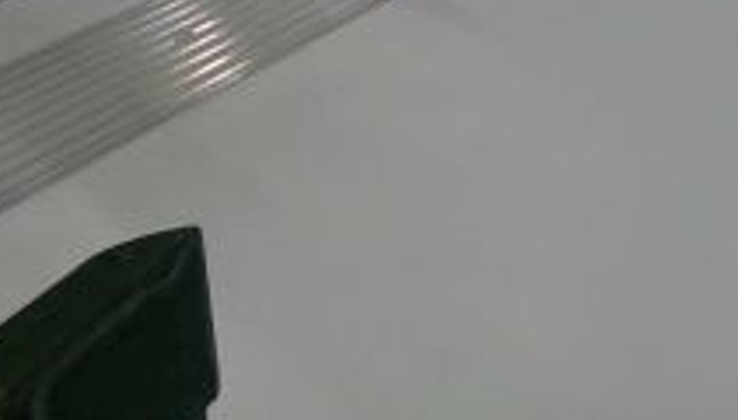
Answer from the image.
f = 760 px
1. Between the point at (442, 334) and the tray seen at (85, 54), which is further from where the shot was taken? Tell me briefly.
The tray seen at (85, 54), it's more distant.
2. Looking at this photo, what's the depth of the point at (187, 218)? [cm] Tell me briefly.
Roughly 28.1 cm from the viewpoint.
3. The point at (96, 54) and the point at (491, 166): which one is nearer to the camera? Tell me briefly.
The point at (491, 166) is nearer.
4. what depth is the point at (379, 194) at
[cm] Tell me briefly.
About 27.6 cm from the camera.
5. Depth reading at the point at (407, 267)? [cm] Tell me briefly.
24.8 cm from the camera.
